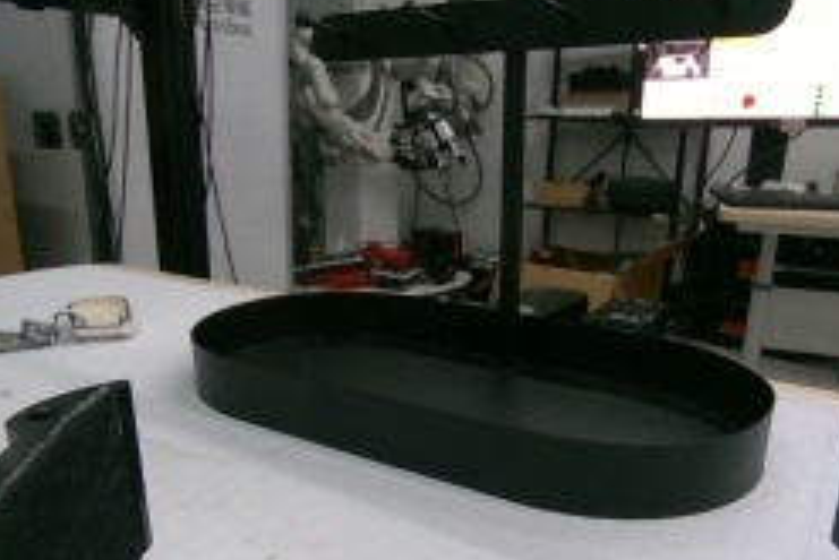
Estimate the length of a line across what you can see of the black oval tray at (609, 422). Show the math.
Actual size: about 25.6 cm
Edge pixels: (194, 354), (763, 449)
Size in the image = sqrt((763 - 194)^2 + (449 - 354)^2) = 577 px
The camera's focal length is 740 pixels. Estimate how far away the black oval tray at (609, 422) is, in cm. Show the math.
Distance = focal length * actual size / size in the image = 740 * 25.6 / 577 = 32.8 cm
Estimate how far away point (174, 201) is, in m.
1.489
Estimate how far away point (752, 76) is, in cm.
153.4
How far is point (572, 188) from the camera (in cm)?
325.7
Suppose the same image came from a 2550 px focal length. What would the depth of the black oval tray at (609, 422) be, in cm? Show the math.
Distance = focal length * actual size / size in the image = 2550 * 25.6 / 577 = 113.1 cm
